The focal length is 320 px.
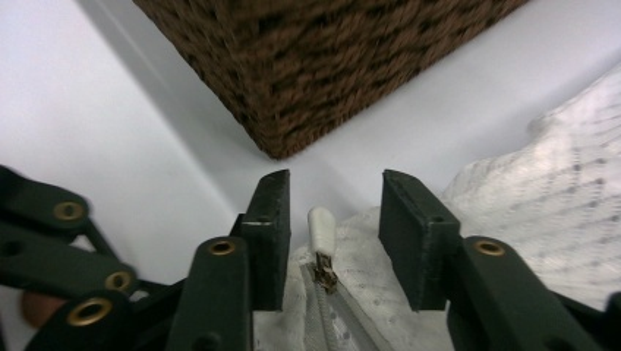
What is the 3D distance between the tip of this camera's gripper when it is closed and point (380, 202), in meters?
0.031

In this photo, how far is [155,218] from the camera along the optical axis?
13.8 centimetres

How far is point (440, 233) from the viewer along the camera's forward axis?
6.7 cm

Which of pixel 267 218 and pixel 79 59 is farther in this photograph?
pixel 79 59

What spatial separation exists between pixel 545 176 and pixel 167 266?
14.7cm

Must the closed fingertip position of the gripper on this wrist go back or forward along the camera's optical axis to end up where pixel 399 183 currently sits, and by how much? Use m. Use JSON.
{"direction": "back", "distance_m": 0.028}

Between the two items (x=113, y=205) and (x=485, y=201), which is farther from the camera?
(x=113, y=205)

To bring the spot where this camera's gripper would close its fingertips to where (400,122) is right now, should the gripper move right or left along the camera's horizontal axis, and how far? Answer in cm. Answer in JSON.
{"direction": "right", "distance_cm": 3.4}

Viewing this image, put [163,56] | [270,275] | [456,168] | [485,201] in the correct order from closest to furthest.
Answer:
1. [270,275]
2. [485,201]
3. [456,168]
4. [163,56]

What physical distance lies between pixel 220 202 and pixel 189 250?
2.3 cm

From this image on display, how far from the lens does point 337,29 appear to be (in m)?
0.105

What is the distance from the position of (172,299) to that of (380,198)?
0.095 metres

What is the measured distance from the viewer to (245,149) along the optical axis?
0.151m

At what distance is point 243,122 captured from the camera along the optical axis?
146 millimetres

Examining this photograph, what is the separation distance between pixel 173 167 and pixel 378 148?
9.6 cm

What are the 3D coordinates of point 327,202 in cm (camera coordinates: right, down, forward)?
(0.7, 1.2, 13.6)

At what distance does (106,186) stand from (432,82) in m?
0.166

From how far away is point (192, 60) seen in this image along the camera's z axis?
16.4 centimetres

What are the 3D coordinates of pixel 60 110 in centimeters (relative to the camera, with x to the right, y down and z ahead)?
(-13.4, -3.5, 17.0)

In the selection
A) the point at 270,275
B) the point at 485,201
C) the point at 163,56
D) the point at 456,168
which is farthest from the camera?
the point at 163,56

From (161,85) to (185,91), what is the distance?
1.5 cm

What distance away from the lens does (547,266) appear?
9.9 cm

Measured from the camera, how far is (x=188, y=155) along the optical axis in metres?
0.151

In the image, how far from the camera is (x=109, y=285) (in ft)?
0.257

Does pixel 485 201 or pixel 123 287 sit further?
pixel 485 201

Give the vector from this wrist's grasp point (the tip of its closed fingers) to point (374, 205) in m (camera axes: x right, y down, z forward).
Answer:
(0.018, 0.006, 0.021)

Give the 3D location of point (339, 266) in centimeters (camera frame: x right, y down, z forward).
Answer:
(0.9, 2.9, 10.0)
